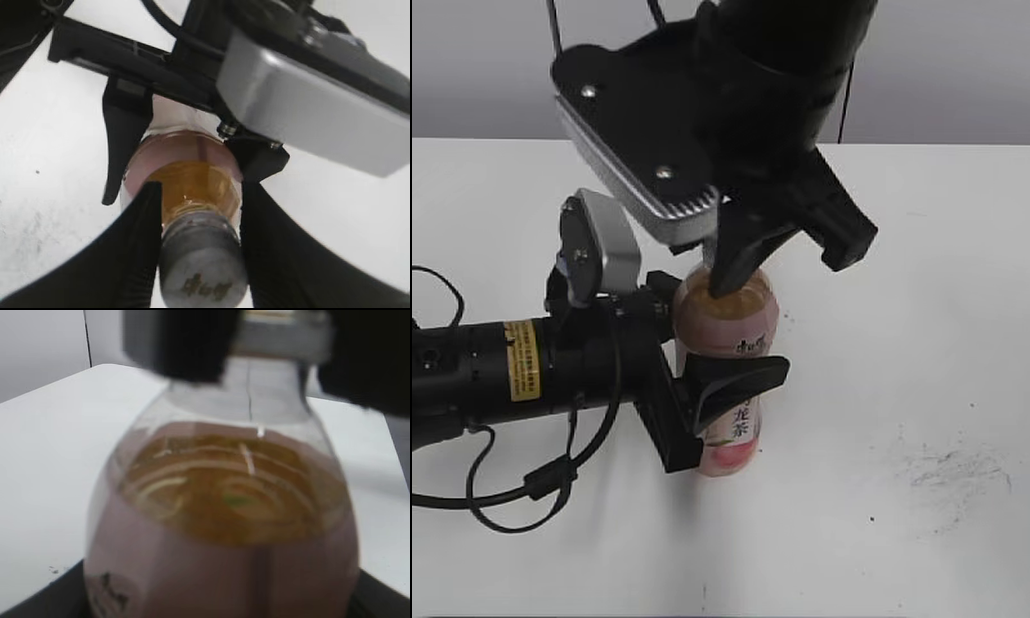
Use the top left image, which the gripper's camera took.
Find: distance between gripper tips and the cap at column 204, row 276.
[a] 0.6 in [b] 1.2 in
b
